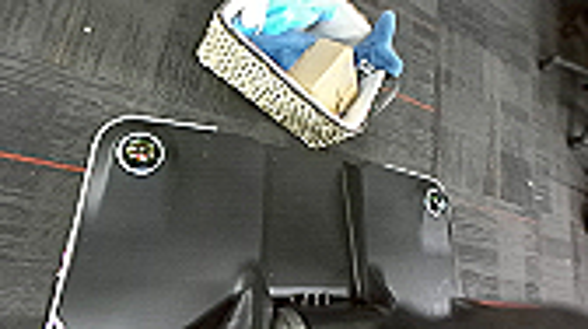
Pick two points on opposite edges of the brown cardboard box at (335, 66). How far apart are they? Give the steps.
True span ≈ 13.2 cm
Endpoints: (312, 96), (349, 50)
Span in the image = √((349 − 312)² + (96 − 50)²) = 59 px
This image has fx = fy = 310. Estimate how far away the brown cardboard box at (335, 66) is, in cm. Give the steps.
Depth = focal length × true span ÷ span in the image = 310 × 13.2 ÷ 59 = 69.4 cm
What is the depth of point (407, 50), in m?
1.09
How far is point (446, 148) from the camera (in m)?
1.11
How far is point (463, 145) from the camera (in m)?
1.16
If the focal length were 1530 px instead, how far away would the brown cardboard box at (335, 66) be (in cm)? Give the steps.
Depth = focal length × true span ÷ span in the image = 1530 × 13.2 ÷ 59 = 342.3 cm
